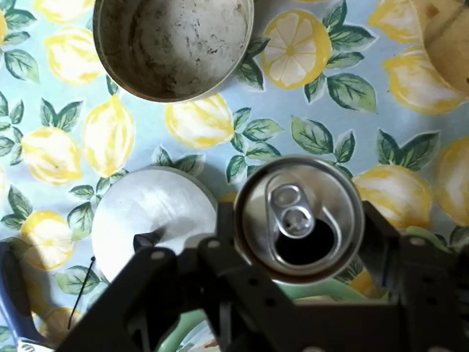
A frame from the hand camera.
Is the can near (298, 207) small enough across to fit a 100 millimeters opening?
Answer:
yes
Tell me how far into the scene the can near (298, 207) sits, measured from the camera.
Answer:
I'd estimate 14.4 centimeters.
